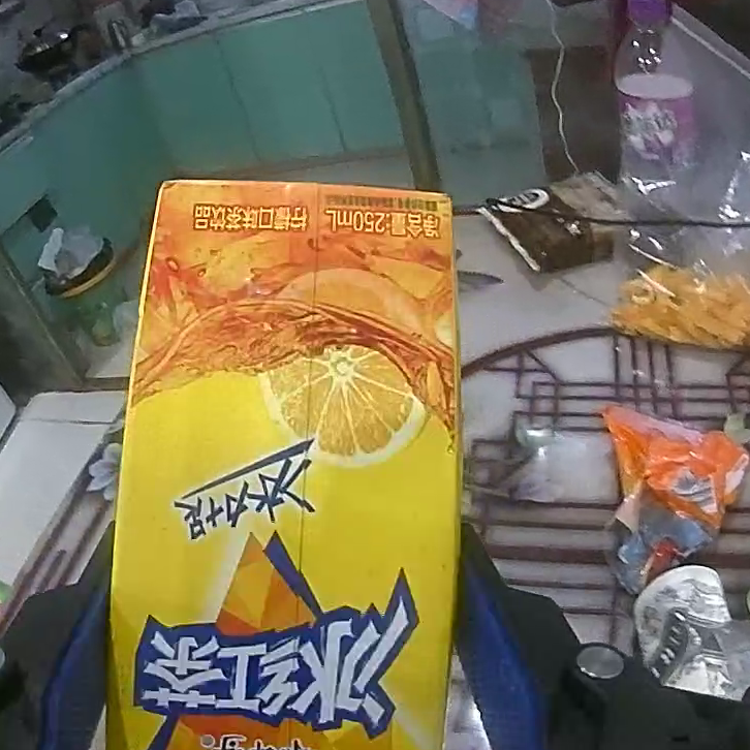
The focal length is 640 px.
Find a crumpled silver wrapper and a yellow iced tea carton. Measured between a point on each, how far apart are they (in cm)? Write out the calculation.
Crumpled silver wrapper: at (685, 610), depth ≈ 24.9 cm
Yellow iced tea carton: at (287, 542), depth ≈ 9.7 cm
Offset across the image ≈ 21.0 cm
Depth offset = 24.9 - 9.7 = 15.2 cm
Straight-line distance = √(offset across the image² + depth offset²) = √(21.0² + 15.2²) = 25.9 cm
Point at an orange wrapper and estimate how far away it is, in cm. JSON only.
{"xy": [675, 480], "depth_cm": 29.4}
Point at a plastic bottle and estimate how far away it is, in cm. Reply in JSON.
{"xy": [654, 108], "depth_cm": 38.0}
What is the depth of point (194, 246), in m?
0.109
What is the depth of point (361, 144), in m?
2.593
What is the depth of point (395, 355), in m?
0.104
